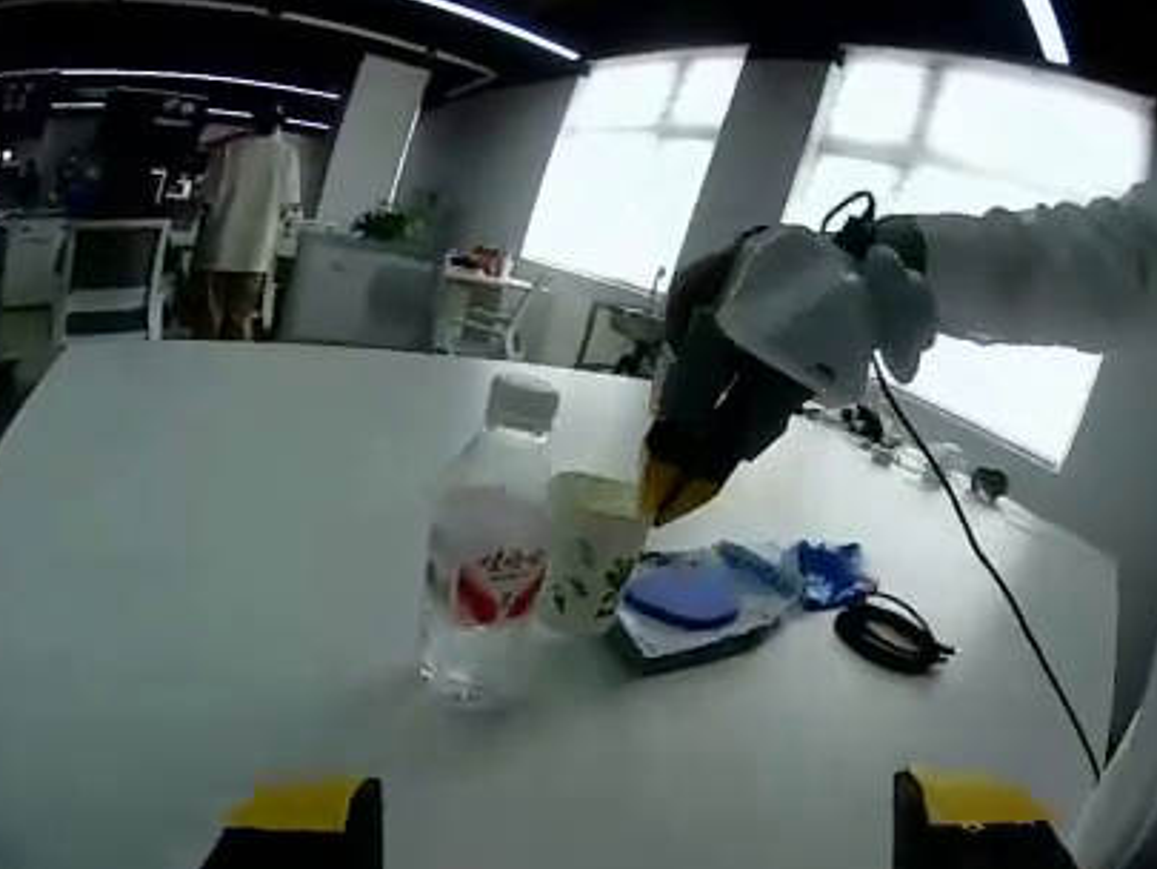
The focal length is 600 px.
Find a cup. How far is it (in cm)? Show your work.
Pixel: (598, 524)
Edges: (587, 632), (601, 478)
Apparent size = sqrt((601 - 587)**2 + (632 - 478)**2) = 155 px
Real size ~ 9.0 cm
Depth = focal length * real size / apparent size = 600 * 9.0 / 155 = 34.8 cm
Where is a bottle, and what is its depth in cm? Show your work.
Pixel: (489, 535)
Edges: (429, 532), (546, 545)
Apparent size = sqrt((546 - 429)**2 + (545 - 532)**2) = 118 px
Real size ~ 5.6 cm
Depth = focal length * real size / apparent size = 600 * 5.6 / 118 = 28.5 cm
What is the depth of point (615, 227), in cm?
375.5
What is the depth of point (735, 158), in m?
2.990
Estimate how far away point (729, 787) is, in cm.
31.1
